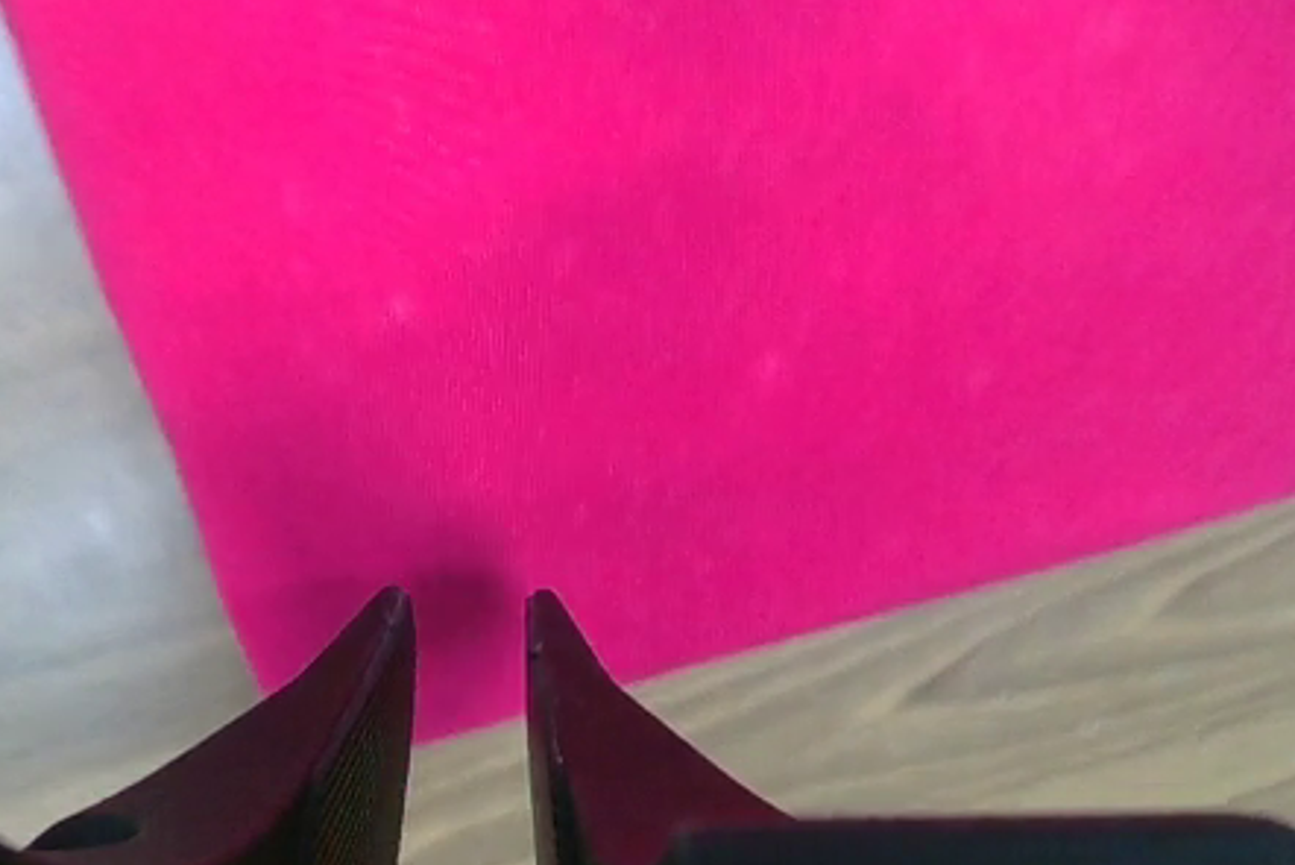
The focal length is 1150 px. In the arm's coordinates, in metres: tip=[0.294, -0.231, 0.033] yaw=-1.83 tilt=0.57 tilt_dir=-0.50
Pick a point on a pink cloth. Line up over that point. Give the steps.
Pink cloth: at (742, 200)
Spot straight below the gripper: (449, 564)
Error right in the picture ≈ 0.040 m
Error up in the picture ≈ 0.051 m
Picture right, in the arm's axes = (cos(yaw), sin(yaw)) = (cos(-1.83), sin(-1.83)) = (-0.256, -0.967)
Picture up, in the arm's axes = (-sin(yaw), cos(yaw)) = (0.967, -0.256)
Move = error right × picture right + error up × picture up = 0.040 × (-0.256, -0.967) + 0.051 × (0.967, -0.256) = (0.039, -0.052) m
Target = tip + move = (0.294, -0.231) + (0.039, -0.052) = (0.333, -0.283) m
Length of the move = √(0.039² + (-0.052)²) = 0.065 m
Already lined up (within 0.02 m)? 0.065 ≥ 0.02, so no
